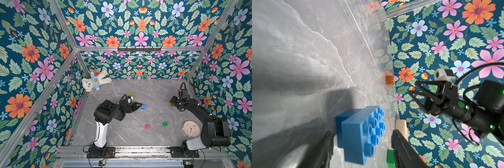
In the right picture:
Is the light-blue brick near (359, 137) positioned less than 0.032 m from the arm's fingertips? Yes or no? Yes.
